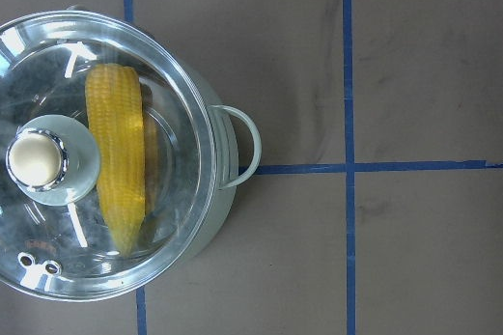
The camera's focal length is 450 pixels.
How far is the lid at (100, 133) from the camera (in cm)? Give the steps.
Physical size: about 23.7 cm
Edges: (100, 14), (100, 297)
Size in the image = 297 - 14 = 283 px
Depth = focal length * physical size / size in the image = 450 * 23.7 / 283 = 37.7 cm
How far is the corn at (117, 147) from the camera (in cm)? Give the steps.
Physical size: about 16.7 cm
Edges: (110, 64), (127, 255)
Size in the image = sqrt((127 - 110)^2 + (255 - 64)^2) = 192 px
Depth = focal length * physical size / size in the image = 450 * 16.7 / 192 = 39.1 cm
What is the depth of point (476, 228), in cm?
50.8
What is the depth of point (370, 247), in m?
0.511
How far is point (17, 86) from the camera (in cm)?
39.4
